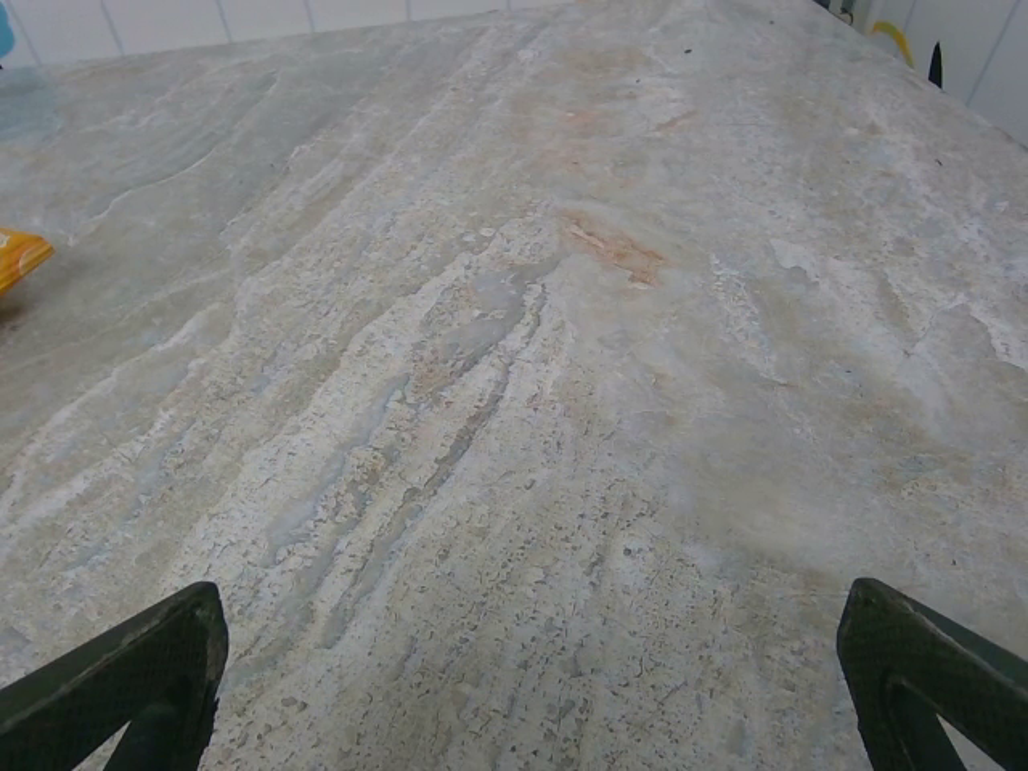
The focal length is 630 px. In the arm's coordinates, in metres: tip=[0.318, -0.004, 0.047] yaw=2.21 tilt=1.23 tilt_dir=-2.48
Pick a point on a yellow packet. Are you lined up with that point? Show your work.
Yellow packet: at (23, 249)
Spot straight below the gripper: (547, 706)
Offset right in the image: about -0.180 m
Offset up in the image: about 0.145 m
Image right, in the arm's axes = (cos(yaw), sin(yaw)) = (cos(2.21), sin(2.21)) = (-0.597, 0.803)
Image up, in the arm's axes = (-sin(yaw), cos(yaw)) = (-0.803, -0.597)
Move = offset right * image right + offset up * image up = -0.180 * (-0.597, 0.803) + 0.145 * (-0.803, -0.597) = (-0.009, -0.231) m
Goal = tip + move = (0.318, -0.004) + (-0.009, -0.231) = (0.309, -0.235) m
Distance to move = sqrt((-0.009)^2 + (-0.231)^2) = 0.231 m
Lined up (within 0.02 m)? 0.231 >= 0.02, so no
